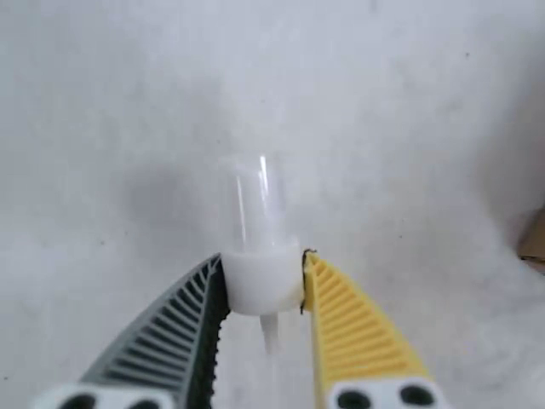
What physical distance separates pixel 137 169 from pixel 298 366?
0.310 feet

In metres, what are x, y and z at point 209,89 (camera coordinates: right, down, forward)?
(-0.023, -0.042, 0.139)

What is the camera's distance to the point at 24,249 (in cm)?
13.3

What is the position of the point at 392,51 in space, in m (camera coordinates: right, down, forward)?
(0.046, -0.059, 0.148)

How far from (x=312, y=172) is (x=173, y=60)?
2.52 inches

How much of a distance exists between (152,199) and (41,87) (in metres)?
0.053

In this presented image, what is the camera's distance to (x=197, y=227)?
0.140 m

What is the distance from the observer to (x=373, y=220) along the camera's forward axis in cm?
14.9

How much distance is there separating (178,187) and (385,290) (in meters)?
0.088

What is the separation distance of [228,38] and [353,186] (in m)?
0.071

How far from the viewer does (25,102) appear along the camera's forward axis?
13.1 cm

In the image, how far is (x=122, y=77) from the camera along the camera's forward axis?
0.135 metres

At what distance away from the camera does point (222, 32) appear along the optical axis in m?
0.139

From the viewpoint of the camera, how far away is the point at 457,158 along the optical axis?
153 millimetres

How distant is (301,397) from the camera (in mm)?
148

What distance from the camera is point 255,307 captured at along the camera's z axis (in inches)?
4.60

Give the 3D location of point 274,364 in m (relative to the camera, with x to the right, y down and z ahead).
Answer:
(0.001, 0.060, 0.146)

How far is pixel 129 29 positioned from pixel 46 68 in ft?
0.103
